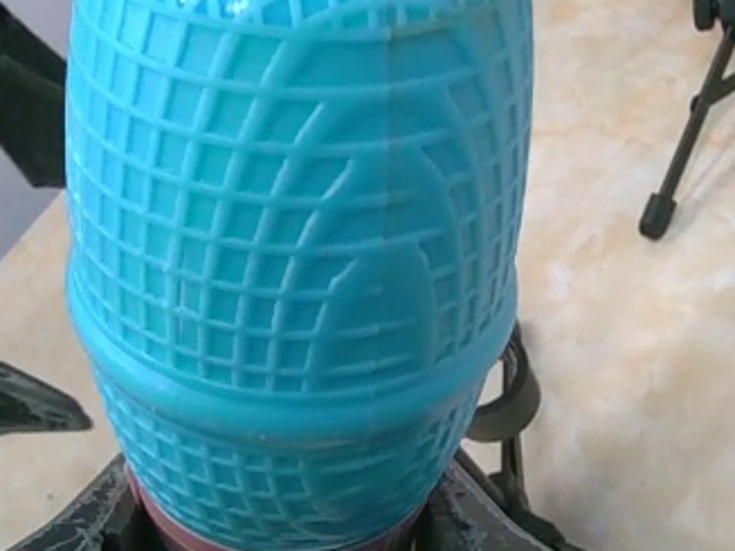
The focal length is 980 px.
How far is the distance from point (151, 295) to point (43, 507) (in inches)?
22.09

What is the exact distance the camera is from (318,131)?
71 millimetres

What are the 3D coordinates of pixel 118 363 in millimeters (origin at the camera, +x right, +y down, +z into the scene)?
(-23, 8, 88)

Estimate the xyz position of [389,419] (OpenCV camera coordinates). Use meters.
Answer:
(0.002, 0.013, 0.088)

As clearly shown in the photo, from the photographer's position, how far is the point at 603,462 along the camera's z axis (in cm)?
43.8

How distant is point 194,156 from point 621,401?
40.6 centimetres

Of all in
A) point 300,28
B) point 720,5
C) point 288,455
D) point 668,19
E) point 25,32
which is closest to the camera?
point 300,28

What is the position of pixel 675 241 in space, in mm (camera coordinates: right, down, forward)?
(151, -16, 490)

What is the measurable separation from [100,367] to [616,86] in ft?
1.707

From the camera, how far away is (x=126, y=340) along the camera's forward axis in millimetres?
86

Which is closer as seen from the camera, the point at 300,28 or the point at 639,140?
the point at 300,28

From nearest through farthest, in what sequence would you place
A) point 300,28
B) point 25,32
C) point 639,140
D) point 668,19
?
point 300,28, point 25,32, point 639,140, point 668,19

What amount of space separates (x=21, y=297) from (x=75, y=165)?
69.8cm

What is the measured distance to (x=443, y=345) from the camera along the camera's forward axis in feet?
0.284

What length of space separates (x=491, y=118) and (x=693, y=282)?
1.374 ft

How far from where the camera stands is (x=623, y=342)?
47.0 cm

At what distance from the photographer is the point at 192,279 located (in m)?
0.079

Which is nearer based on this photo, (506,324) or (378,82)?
(378,82)

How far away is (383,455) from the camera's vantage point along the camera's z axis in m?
0.093

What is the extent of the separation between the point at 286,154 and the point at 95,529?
0.052m

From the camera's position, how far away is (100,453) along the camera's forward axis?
1.953 feet

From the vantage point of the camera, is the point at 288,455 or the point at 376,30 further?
the point at 288,455

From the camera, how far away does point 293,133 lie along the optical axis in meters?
0.071
